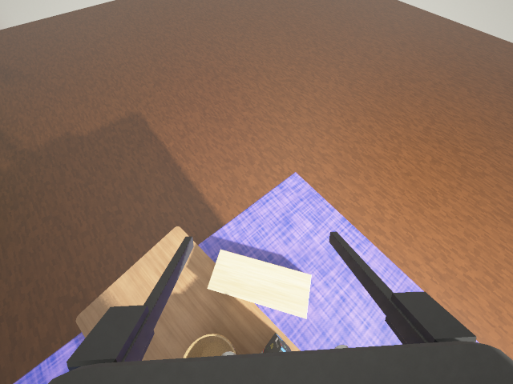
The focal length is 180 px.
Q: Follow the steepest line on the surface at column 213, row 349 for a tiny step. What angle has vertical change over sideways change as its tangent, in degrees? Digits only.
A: 0
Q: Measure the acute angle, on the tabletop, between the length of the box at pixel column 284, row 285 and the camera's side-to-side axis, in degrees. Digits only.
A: 15
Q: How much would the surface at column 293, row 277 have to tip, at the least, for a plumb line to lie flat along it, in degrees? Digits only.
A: 90
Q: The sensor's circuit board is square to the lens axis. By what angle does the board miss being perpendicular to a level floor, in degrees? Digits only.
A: 64
